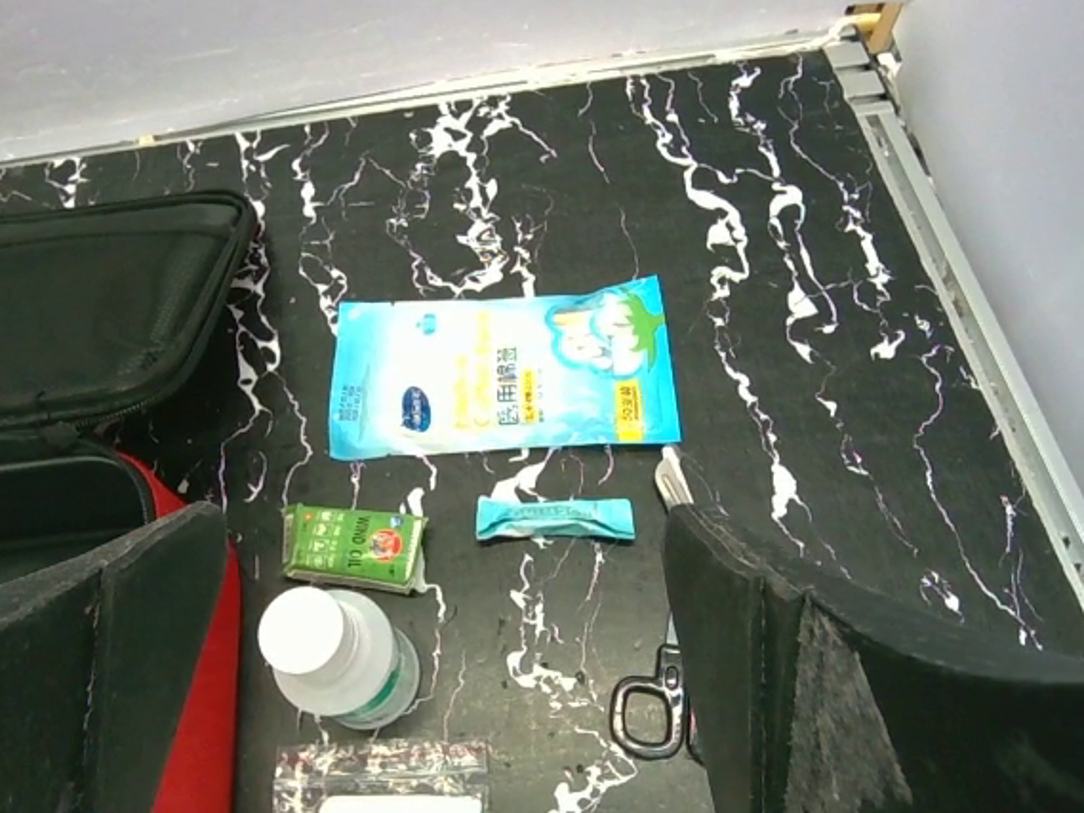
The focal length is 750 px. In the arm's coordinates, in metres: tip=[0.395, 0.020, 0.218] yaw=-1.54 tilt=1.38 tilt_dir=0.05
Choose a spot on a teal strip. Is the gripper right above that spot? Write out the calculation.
Teal strip: at (555, 520)
Where the gripper would land: (511, 690)
Error right in the image ~ 0.024 m
Error up in the image ~ 0.073 m
Image right, in the arm's axes = (cos(yaw), sin(yaw)) = (cos(-1.54), sin(-1.54)) = (0.031, -1.000)
Image up, in the arm's axes = (-sin(yaw), cos(yaw)) = (1.000, 0.031)
Move = error right * image right + error up * image up = 0.024 * (0.031, -1.000) + 0.073 * (1.000, 0.031) = (0.074, -0.022) m
Goal = tip + move = (0.395, 0.020) + (0.074, -0.022) = (0.469, -0.002) m
Distance to move = sqrt(0.074**2 + (-0.022)**2) = 0.077 m
Lined up (within 0.02 m)? 0.077 >= 0.02, so no
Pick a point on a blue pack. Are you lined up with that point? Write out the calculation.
Blue pack: at (501, 372)
Where the gripper would land: (511, 690)
Error right in the image ~ 0.002 m
Error up in the image ~ 0.152 m
Image right, in the arm's axes = (cos(yaw), sin(yaw)) = (cos(-1.54), sin(-1.54)) = (0.031, -1.000)
Image up, in the arm's axes = (-sin(yaw), cos(yaw)) = (1.000, 0.031)
Move = error right * image right + error up * image up = 0.002 * (0.031, -1.000) + 0.152 * (1.000, 0.031) = (0.152, 0.003) m
Goal = tip + move = (0.395, 0.020) + (0.152, 0.003) = (0.547, 0.023) m
Distance to move = sqrt(0.152**2 + 0.003**2) = 0.152 m
Lined up (within 0.02 m)? 0.152 >= 0.02, so no
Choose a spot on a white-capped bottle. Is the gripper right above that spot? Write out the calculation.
White-capped bottle: at (336, 654)
Where the gripper would land: (511, 690)
Error right in the image ~ -0.051 m
Error up in the image ~ -0.002 m
Image right, in the arm's axes = (cos(yaw), sin(yaw)) = (cos(-1.54), sin(-1.54)) = (0.031, -1.000)
Image up, in the arm's axes = (-sin(yaw), cos(yaw)) = (1.000, 0.031)
Move = error right * image right + error up * image up = -0.051 * (0.031, -1.000) + (-0.002) * (1.000, 0.031) = (-0.004, 0.051) m
Goal = tip + move = (0.395, 0.020) + (-0.004, 0.051) = (0.391, 0.071) m
Distance to move = sqrt((-0.004)**2 + 0.051**2) = 0.051 m
Lined up (within 0.02 m)? 0.051 >= 0.02, so no
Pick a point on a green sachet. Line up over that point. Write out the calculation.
Green sachet: at (355, 545)
Where the gripper would land: (511, 690)
Error right in the image ~ -0.067 m
Error up in the image ~ 0.061 m
Image right, in the arm's axes = (cos(yaw), sin(yaw)) = (cos(-1.54), sin(-1.54)) = (0.031, -1.000)
Image up, in the arm's axes = (-sin(yaw), cos(yaw)) = (1.000, 0.031)
Move = error right * image right + error up * image up = -0.067 * (0.031, -1.000) + 0.061 * (1.000, 0.031) = (0.059, 0.069) m
Goal = tip + move = (0.395, 0.020) + (0.059, 0.069) = (0.454, 0.089) m
Distance to move = sqrt(0.059**2 + 0.069**2) = 0.091 m
Lined up before the move (within 0.02 m)? 0.091 >= 0.02, so no
